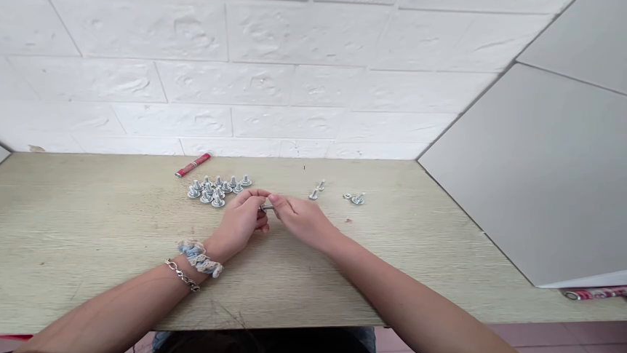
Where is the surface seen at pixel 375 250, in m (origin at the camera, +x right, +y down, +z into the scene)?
(0.090, 0.144, 0.352)

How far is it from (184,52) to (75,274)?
41.5 cm

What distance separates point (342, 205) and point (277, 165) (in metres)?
0.174

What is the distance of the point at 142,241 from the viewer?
267 millimetres

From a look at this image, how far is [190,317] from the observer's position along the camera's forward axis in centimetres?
20.0

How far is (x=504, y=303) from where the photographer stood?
0.327 m

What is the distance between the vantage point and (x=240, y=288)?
246 millimetres

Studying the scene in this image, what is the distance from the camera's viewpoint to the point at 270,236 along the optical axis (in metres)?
0.333

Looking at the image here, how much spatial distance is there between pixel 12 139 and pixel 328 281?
67.8cm

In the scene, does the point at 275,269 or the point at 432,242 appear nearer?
the point at 275,269

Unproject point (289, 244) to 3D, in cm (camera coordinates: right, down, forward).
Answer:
(-3.3, 13.0, 32.2)

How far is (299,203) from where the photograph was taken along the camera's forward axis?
0.298 meters

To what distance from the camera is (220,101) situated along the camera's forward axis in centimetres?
39.5

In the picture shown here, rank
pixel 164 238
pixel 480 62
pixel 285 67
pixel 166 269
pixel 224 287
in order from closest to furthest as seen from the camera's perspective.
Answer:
pixel 166 269, pixel 224 287, pixel 164 238, pixel 285 67, pixel 480 62

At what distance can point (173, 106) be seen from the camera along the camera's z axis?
0.382m

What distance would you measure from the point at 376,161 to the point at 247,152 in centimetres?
29.0

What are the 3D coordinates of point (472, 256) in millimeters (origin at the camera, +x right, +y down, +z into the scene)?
(231, 160, 386)

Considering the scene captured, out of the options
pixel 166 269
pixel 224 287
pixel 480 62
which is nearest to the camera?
pixel 166 269

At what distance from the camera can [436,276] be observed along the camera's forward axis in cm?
33.5

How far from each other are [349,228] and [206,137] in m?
0.346

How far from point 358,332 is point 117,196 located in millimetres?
548

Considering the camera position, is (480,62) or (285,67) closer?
(285,67)

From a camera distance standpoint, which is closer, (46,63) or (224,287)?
(224,287)
